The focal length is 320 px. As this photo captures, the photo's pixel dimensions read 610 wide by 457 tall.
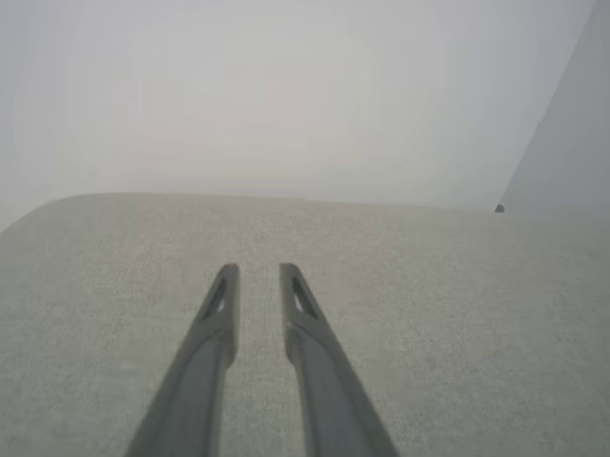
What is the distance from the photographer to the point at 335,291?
0.957ft

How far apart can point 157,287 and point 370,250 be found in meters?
0.22

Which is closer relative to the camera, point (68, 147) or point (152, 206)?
point (152, 206)

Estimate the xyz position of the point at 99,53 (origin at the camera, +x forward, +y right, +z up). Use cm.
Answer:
(49.4, -36.0, 31.0)

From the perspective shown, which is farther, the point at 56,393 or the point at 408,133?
the point at 408,133

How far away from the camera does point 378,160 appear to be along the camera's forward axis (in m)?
0.70

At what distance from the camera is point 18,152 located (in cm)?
56.5

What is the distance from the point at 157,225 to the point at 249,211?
118 mm

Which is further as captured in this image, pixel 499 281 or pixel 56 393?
pixel 499 281

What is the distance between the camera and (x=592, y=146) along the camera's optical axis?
0.62 metres

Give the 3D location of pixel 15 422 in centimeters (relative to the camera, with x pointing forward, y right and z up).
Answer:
(16.9, -17.9, -12.2)

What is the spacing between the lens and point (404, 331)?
0.26 metres

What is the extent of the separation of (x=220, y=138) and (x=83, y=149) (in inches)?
11.23

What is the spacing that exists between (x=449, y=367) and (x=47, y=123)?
74.7 centimetres

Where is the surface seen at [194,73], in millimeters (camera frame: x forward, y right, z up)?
(540, -200, 284)

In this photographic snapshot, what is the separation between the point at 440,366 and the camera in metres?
0.24

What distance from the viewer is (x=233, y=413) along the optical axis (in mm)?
195

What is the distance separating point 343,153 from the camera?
0.67 m

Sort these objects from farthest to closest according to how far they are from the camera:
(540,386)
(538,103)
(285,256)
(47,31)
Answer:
1. (538,103)
2. (47,31)
3. (285,256)
4. (540,386)

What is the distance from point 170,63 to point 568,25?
0.72 metres

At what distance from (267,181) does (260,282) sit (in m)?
0.43

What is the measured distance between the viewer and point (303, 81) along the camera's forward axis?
1.901 feet

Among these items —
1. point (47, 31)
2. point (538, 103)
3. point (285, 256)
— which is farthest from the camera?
point (538, 103)
